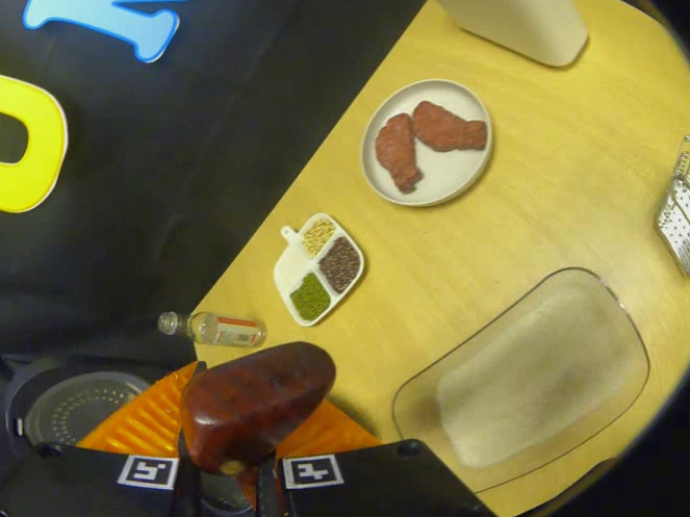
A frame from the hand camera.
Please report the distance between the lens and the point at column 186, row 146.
544 millimeters
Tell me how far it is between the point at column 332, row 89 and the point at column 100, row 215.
573 millimeters
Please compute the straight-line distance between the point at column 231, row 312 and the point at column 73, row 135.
535 millimeters
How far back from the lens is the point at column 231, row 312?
701 millimeters
